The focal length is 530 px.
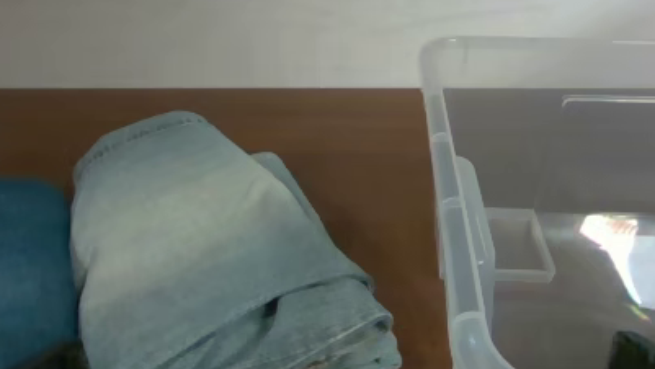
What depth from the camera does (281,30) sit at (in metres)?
0.592

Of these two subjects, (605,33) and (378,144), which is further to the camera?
(605,33)

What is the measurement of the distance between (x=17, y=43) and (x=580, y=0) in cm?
63.6

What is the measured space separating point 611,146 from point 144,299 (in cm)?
31.8

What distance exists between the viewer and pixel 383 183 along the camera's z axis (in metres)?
0.456

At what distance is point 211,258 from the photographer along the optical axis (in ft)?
0.992

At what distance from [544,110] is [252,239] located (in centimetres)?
21.3

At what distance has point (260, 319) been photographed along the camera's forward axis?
0.270 meters

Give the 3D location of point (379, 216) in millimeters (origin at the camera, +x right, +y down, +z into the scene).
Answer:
(41, 25, 415)

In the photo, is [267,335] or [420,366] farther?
[420,366]

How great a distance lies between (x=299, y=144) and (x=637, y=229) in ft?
0.978

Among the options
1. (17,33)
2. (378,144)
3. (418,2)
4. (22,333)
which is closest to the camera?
(22,333)

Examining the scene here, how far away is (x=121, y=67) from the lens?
63.2cm

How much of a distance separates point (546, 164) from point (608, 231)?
67 millimetres

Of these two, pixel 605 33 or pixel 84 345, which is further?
pixel 605 33

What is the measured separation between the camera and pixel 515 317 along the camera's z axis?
0.317 metres

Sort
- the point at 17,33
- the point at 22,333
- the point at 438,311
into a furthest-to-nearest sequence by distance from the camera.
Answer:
the point at 17,33 → the point at 438,311 → the point at 22,333

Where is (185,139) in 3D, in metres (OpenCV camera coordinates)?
(-0.103, -0.033, 0.391)

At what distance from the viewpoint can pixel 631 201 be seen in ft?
1.263

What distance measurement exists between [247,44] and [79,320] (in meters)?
0.397

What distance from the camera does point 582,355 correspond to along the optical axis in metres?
0.290

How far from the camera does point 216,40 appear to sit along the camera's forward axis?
60.4cm

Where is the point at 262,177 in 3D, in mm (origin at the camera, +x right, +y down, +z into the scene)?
(-44, -5, 360)
